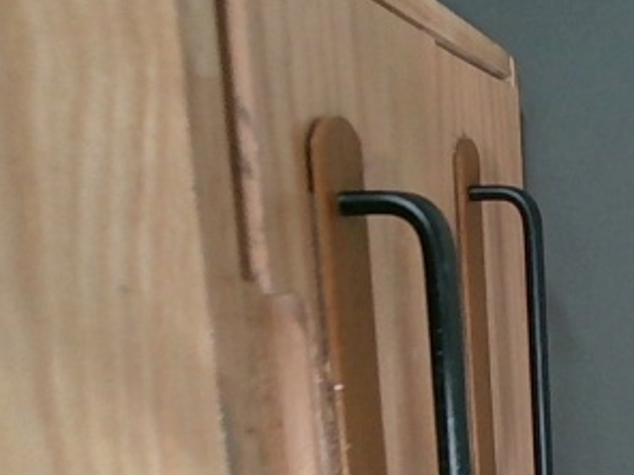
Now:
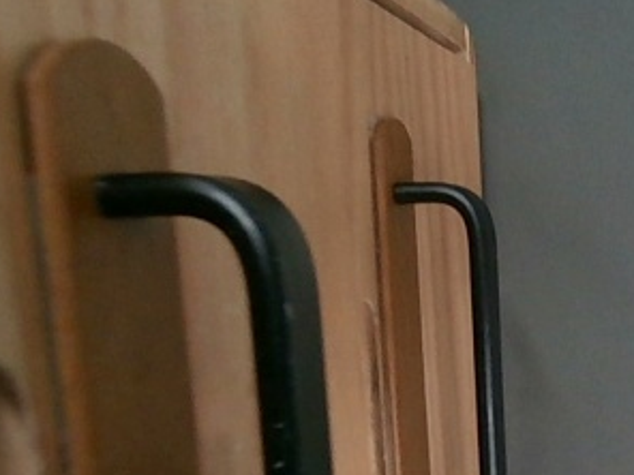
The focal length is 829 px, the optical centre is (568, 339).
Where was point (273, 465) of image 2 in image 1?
[435, 354]
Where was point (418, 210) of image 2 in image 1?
[484, 205]
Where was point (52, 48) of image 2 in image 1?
[319, 124]
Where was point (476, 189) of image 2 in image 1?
[521, 186]
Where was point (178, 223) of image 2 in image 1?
[370, 220]
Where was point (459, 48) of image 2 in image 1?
[506, 76]
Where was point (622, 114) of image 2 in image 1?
out of view
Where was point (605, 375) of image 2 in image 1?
[621, 334]
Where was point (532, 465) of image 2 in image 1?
[563, 406]
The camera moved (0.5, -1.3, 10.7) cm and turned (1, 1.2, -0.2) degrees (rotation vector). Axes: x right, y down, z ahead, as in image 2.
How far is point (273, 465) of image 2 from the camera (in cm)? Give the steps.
Match in image 1: (435, 354)
Lens distortion: small
Without the rotation = (435, 354) rotated by (-1, -1.2, 0.2) degrees = (417, 368)
Shift in x = 417 - 273 = 144 px
Pixels from centre = 417 - 568 = -151 px
Depth = (focal length * move right - pixels from centre * move ahead) / shift = (829 * 0.5 - (-151) * 10.7) / 144 = (414.5 - (-1615.7)) / 144 = 2030.2 / 144 = 14.1 cm
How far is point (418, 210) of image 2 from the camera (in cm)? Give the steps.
Match in image 1: (484, 205)
Lens distortion: small
Without the rotation = (484, 205) rotated by (-1, -1.2, 0.2) degrees = (467, 219)
Shift in x = 467 - 418 = 49 px
Pixels from centre = 467 - 568 = -101 px
Depth = (focal length * move right - pixels from centre * move ahead) / shift = (829 * 0.5 - (-101) * 10.7) / 49 = (414.5 - (-1080.7)) / 49 = 1495.2 / 49 = 30.5 cm
